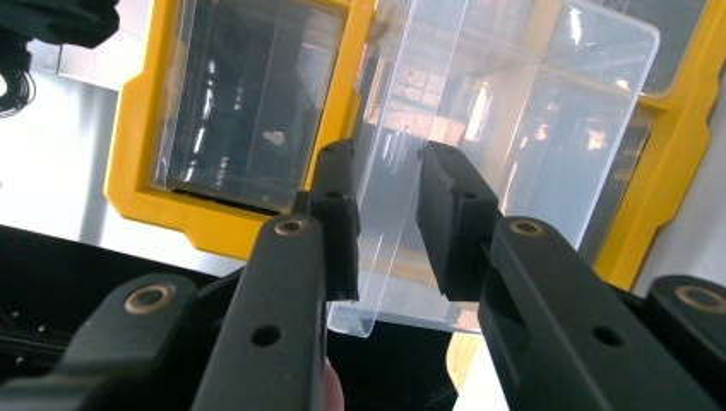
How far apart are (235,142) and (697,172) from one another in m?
0.262

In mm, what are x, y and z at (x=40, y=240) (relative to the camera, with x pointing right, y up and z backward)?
(-969, -105, -1107)

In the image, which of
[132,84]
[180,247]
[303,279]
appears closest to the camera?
[303,279]

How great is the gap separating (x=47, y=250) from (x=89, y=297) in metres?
0.185

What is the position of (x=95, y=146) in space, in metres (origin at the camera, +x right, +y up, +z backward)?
(-1.223, 0.271, -1.684)

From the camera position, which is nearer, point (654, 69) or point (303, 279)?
point (303, 279)

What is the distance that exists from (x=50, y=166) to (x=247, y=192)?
6.333 ft

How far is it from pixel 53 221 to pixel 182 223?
1.841 meters

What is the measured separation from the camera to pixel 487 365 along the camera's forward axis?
14.23 inches

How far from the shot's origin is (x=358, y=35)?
0.190m

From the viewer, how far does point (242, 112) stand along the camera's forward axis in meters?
0.201

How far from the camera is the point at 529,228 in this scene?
81 millimetres

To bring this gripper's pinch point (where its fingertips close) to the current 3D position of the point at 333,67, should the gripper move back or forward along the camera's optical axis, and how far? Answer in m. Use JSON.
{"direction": "forward", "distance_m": 0.092}

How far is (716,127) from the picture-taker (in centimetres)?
20.7

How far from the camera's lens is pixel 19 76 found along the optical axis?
1.462 metres

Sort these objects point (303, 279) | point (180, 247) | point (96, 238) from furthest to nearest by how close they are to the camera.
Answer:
point (96, 238)
point (180, 247)
point (303, 279)

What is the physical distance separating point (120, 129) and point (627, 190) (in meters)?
0.285

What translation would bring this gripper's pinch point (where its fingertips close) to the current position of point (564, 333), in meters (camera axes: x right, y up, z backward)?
(0.025, -0.023, 0.053)

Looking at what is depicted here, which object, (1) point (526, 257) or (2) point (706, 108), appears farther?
(2) point (706, 108)

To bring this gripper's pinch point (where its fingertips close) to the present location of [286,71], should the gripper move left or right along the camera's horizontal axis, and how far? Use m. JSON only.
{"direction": "left", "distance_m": 0.045}

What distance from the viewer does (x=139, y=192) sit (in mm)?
190

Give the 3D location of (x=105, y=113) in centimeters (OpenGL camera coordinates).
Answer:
(-122.1, 43.6, -174.8)

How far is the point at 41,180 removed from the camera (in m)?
1.603

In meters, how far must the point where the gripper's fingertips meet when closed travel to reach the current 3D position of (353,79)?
0.106

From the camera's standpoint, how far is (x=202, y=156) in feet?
0.664

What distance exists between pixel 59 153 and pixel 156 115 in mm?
1919

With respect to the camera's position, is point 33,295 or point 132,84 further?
point 33,295
